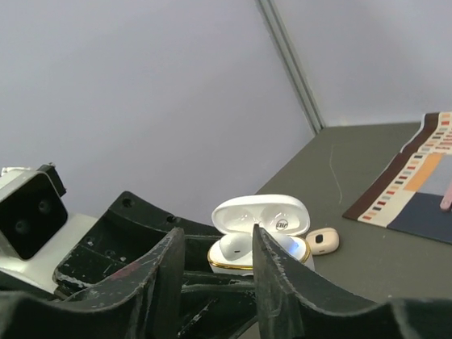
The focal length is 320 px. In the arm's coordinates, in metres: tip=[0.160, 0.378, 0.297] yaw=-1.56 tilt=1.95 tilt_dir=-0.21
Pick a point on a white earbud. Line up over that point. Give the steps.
White earbud: at (236, 244)
Spot straight below the gripper: (237, 262)
Gap right in the image ≈ 0.002 m
Gap up in the image ≈ 0.009 m
Image right, in the arm's axes = (cos(yaw), sin(yaw)) = (cos(-1.56), sin(-1.56)) = (0.011, -1.000)
Image up, in the arm's axes = (-sin(yaw), cos(yaw)) = (1.000, 0.011)
Move = gap right × image right + gap up × image up = 0.002 × (0.011, -1.000) + 0.009 × (1.000, 0.011) = (0.009, -0.002) m
New position = tip + move = (0.160, 0.378) + (0.009, -0.002) = (0.169, 0.376) m
Distance to move = √(0.009² + (-0.002)²) = 0.009 m
Lined up before the move (within 0.02 m)? 0.009 < 0.02, so yes
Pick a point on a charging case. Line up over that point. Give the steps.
Charging case: at (280, 213)
Spot straight below the gripper: (237, 262)
Gap right in the image ≈ 0.029 m
Gap up in the image ≈ 0.013 m
Image right, in the arm's axes = (cos(yaw), sin(yaw)) = (cos(-1.56), sin(-1.56)) = (0.011, -1.000)
Image up, in the arm's axes = (-sin(yaw), cos(yaw)) = (1.000, 0.011)
Move = gap right × image right + gap up × image up = 0.029 × (0.011, -1.000) + 0.013 × (1.000, 0.011) = (0.013, -0.029) m
New position = tip + move = (0.160, 0.378) + (0.013, -0.029) = (0.173, 0.349) m
Distance to move = √(0.013² + (-0.029)²) = 0.032 m
Lined up before the move (within 0.02 m)? 0.032 ≥ 0.02, so no
